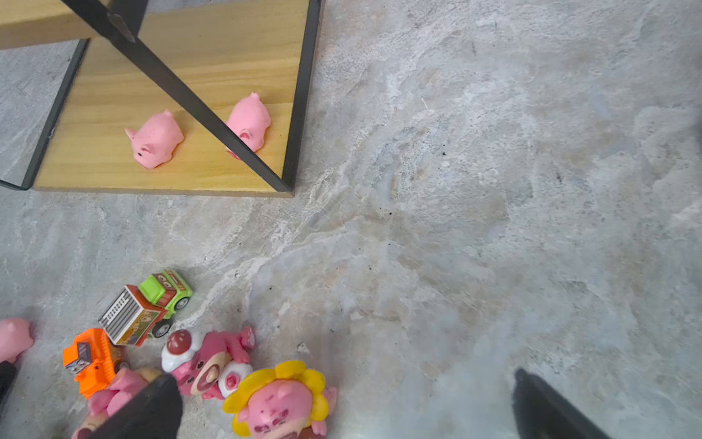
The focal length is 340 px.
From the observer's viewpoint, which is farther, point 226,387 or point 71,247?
point 71,247

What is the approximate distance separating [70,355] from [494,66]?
1.223 ft

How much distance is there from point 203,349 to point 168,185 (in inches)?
5.98

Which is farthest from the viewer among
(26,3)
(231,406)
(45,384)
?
(45,384)

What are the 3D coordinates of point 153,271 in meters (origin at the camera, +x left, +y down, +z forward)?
(0.166, 0.040, 0.290)

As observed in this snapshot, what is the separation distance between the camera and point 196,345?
0.670ft

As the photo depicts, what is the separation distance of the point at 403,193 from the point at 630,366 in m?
0.162

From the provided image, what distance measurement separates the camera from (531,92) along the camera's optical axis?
25.5cm

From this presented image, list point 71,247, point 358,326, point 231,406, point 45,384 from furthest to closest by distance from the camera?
point 71,247 > point 45,384 > point 358,326 > point 231,406

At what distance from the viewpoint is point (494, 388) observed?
0.211 metres

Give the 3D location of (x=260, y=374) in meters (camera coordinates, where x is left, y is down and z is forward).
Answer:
(0.048, 0.076, 0.187)

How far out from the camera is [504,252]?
23.0cm

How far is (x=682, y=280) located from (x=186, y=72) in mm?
412

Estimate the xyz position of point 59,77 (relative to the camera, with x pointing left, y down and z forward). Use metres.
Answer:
(0.345, -0.158, 0.394)

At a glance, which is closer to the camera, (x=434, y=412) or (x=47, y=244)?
(x=434, y=412)

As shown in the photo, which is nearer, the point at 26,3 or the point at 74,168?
the point at 26,3

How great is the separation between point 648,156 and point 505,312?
0.135 m

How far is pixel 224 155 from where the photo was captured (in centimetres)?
29.2

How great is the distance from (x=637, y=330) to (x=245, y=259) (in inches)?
10.20

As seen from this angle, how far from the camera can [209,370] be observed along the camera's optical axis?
20.9 cm

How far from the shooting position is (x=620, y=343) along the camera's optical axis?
0.202m

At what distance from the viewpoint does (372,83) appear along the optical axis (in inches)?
11.41

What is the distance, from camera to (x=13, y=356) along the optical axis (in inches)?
11.52
